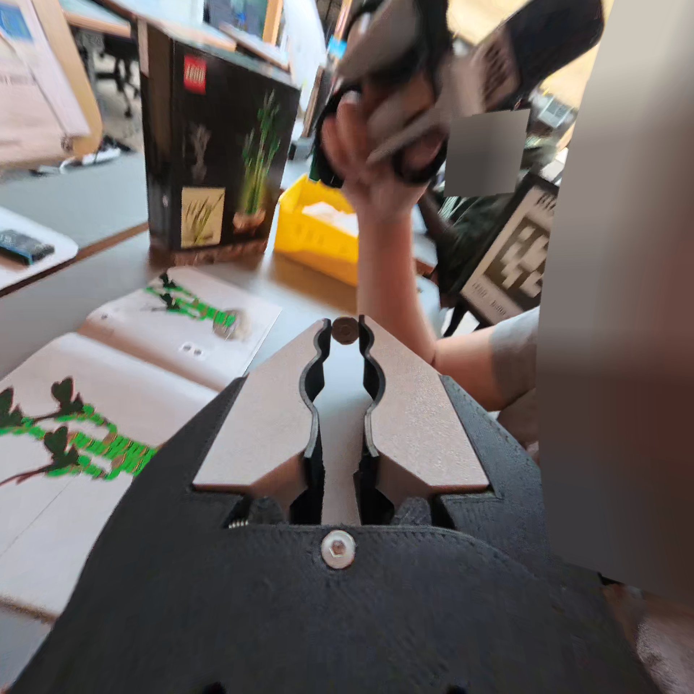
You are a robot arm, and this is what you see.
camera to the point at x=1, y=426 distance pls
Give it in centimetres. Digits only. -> 23.9
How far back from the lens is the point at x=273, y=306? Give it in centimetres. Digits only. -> 48.2
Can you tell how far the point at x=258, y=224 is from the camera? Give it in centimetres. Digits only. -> 52.2
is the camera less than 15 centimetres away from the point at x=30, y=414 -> Nope.
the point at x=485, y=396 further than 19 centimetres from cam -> Yep.
